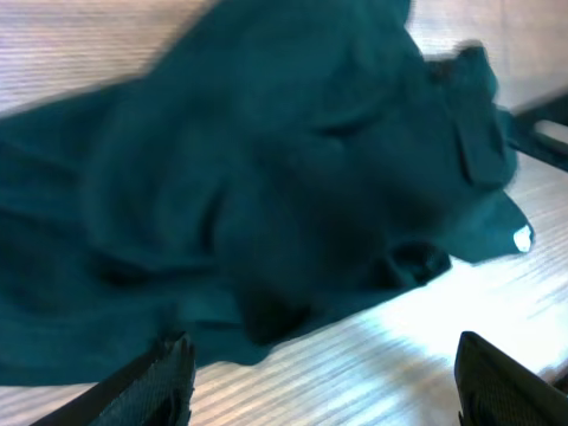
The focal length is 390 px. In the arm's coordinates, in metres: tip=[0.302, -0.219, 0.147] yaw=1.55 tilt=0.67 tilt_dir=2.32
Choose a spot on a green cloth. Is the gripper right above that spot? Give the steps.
Green cloth: pixel (221, 200)
Going straight down, the gripper lands at: (198, 267)
Offset right in the picture ≈ 0.013 m
Offset up in the picture ≈ 0.040 m
Picture right, in the arm's axes = (cos(yaw), sin(yaw)) = (cos(1.55), sin(1.55)) = (0.021, 1.000)
Picture up, in the arm's axes = (-sin(yaw), cos(yaw)) = (-1.000, 0.021)
Move = offset right · picture right + offset up · picture up = 0.013 · (0.021, 1.000) + 0.040 · (-1.000, 0.021) = (-0.040, 0.014) m
Target = tip + move = (0.302, -0.219) + (-0.040, 0.014) = (0.262, -0.205) m
Length of the move = √((-0.040)² + 0.014²) = 0.042 m
Lined up (within 0.02 m)? 0.042 ≥ 0.02, so no
